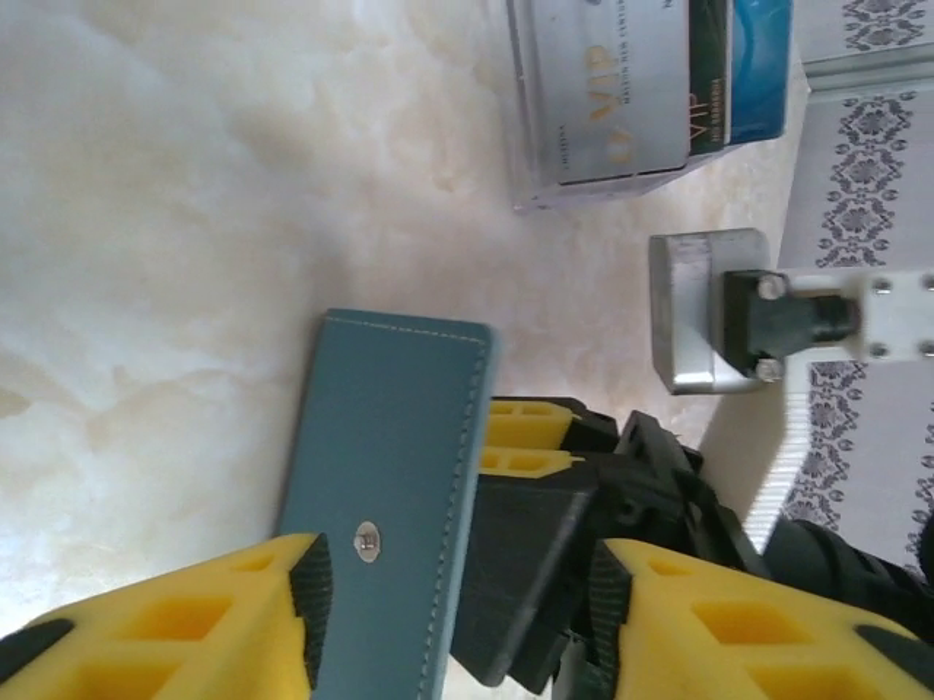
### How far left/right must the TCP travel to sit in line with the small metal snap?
left by 0.9 inches

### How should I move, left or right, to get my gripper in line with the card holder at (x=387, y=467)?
left

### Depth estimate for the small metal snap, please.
5.5 inches

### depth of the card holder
5.4 inches

